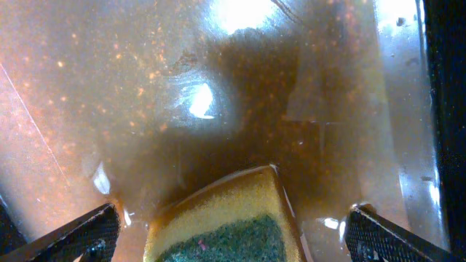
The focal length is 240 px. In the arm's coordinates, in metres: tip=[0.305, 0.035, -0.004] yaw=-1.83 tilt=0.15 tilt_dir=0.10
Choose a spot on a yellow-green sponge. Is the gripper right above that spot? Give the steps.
Yellow-green sponge: at (218, 214)
Where the gripper would land: (230, 216)
Gap right in the picture ≈ -0.004 m
Gap up in the picture ≈ 0.009 m
Picture right, in the arm's axes = (cos(yaw), sin(yaw)) = (cos(-1.83), sin(-1.83)) = (-0.256, -0.967)
Picture up, in the arm's axes = (-sin(yaw), cos(yaw)) = (0.967, -0.256)
Move = gap right · picture right + gap up · picture up = -0.004 · (-0.256, -0.967) + 0.009 · (0.967, -0.256) = (0.010, 0.002) m
Goal = tip + move = (0.305, 0.035) + (0.010, 0.002) = (0.315, 0.037) m
Length of the move = √(0.010² + 0.002²) = 0.010 m
Lined up (within 0.02 m)? 0.010 < 0.02, so yes
